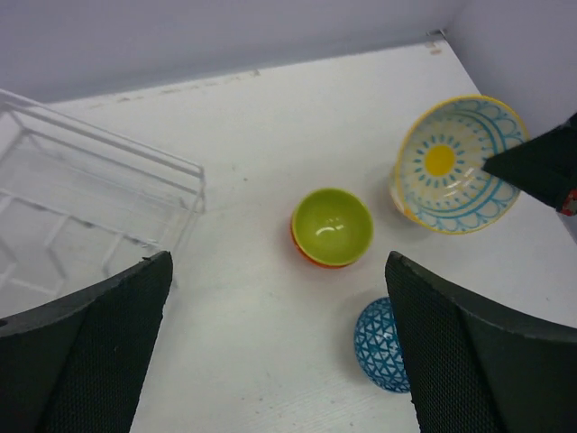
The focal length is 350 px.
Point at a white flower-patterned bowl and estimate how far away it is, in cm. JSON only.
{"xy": [442, 188], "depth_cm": 34.8}
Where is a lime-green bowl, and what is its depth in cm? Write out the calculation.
Pixel: (331, 225)
Edge pixels: (304, 198), (361, 255)
Span in pixels = sqrt((361 - 304)**2 + (255 - 198)**2) = 81 px
True span ~ 11.0 cm
Depth = focal length * true span / span in pixels = 350 * 11.0 / 81 = 47.5 cm
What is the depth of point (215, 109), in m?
0.590
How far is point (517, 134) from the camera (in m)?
0.299
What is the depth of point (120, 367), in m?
0.105
